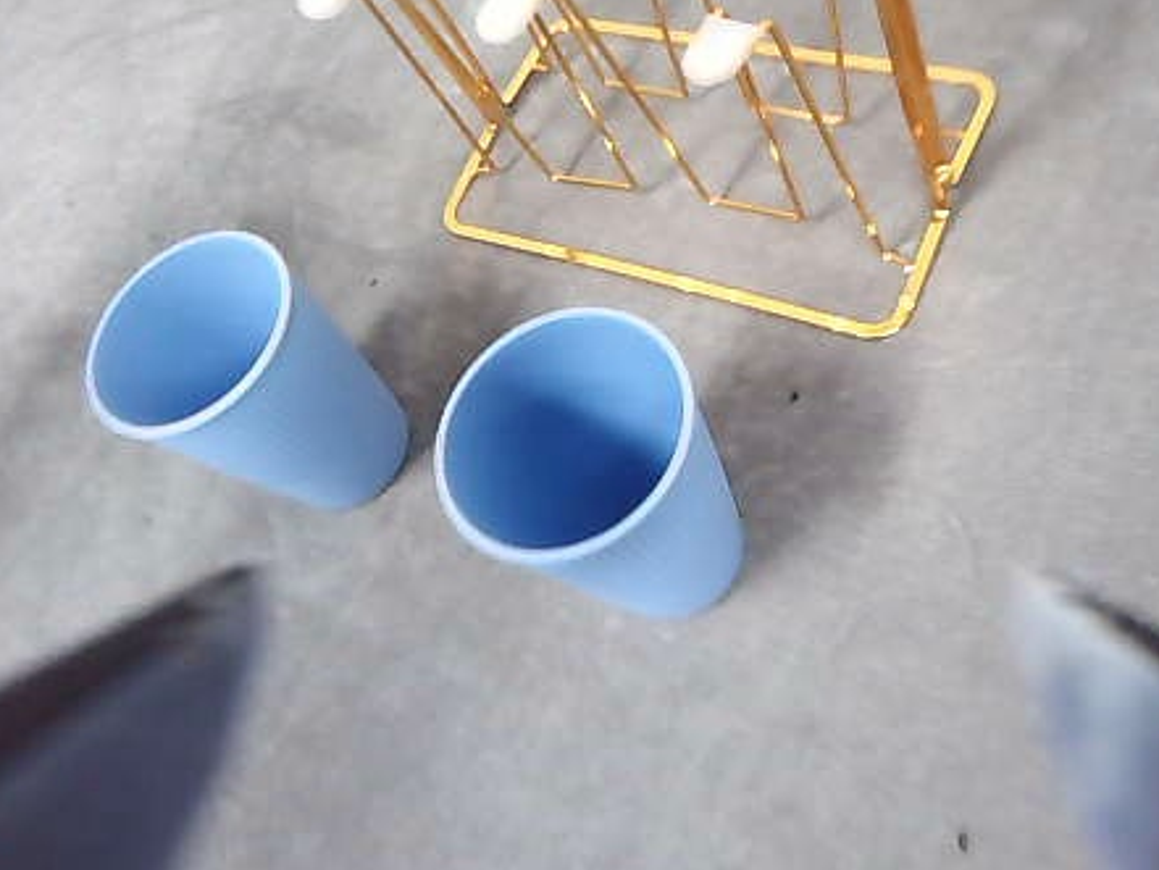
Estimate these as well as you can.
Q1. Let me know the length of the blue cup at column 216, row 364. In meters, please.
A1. 0.119 m

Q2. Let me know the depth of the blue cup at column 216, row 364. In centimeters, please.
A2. 48.0 cm

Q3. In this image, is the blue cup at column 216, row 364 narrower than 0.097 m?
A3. yes

